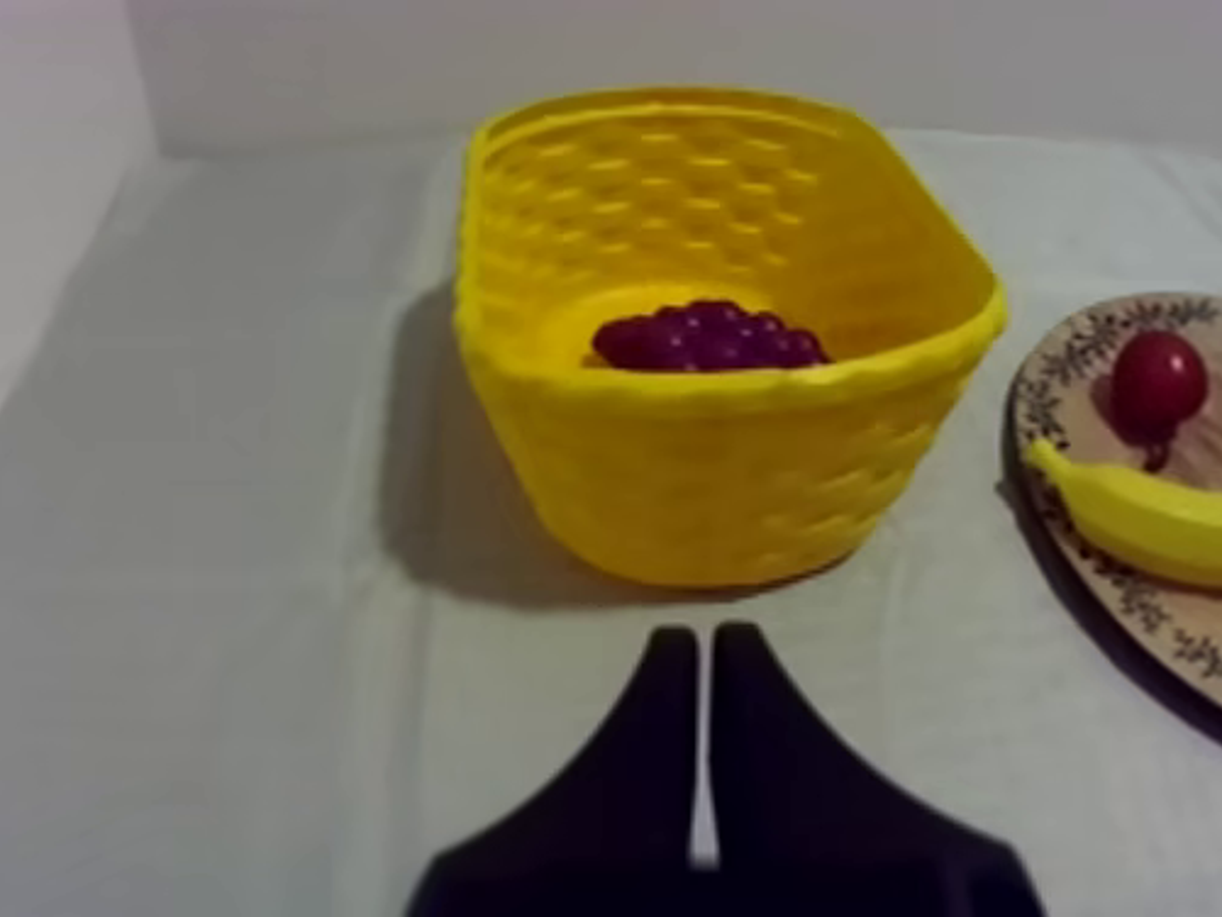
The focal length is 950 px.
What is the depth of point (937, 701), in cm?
32.4
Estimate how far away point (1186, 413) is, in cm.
40.7
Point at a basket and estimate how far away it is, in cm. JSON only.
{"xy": [715, 476], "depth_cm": 30.2}
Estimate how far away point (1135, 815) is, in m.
0.286
